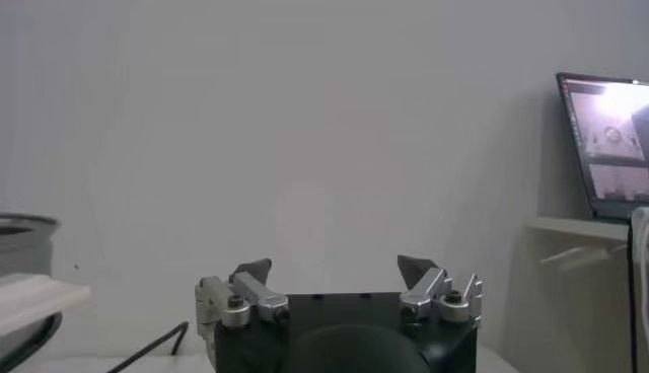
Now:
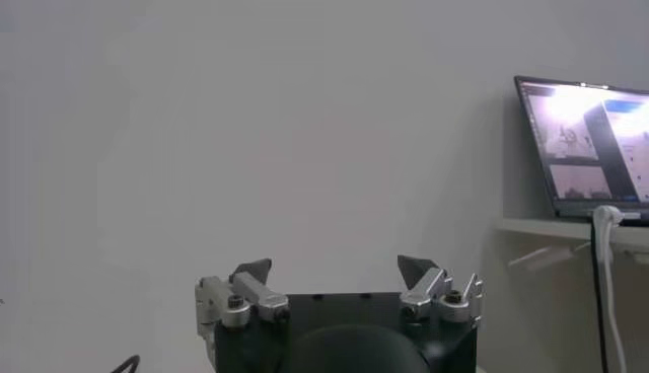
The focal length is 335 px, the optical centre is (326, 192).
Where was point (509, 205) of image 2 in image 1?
[544, 203]
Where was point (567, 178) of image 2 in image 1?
[608, 179]
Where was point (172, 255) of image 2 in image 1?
[219, 235]
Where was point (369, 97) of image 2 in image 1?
[407, 93]
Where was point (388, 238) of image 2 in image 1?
[420, 230]
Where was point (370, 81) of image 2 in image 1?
[409, 77]
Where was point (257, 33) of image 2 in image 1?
[302, 31]
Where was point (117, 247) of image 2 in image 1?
[171, 225]
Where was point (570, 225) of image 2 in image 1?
[606, 226]
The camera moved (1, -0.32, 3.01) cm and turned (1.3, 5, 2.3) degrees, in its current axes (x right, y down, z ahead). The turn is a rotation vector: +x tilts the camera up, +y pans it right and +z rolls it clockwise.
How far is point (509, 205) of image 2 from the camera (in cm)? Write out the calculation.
Match in image 1: (544, 203)
Lens distortion: small
Corrected for the turn = (544, 203) rotated by (-1.3, -5, -2.3) degrees = (505, 202)
Parallax in x = 505 - 509 = -4 px, too small to triangulate
Estimated depth ≈ 65.1 cm
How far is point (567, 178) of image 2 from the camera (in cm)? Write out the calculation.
Match in image 1: (608, 179)
Lens distortion: small
Corrected for the turn = (608, 179) rotated by (-1.3, -5, -2.3) degrees = (561, 177)
Parallax in x = 561 - 567 = -6 px, too small to triangulate
Estimated depth ≈ 57.3 cm
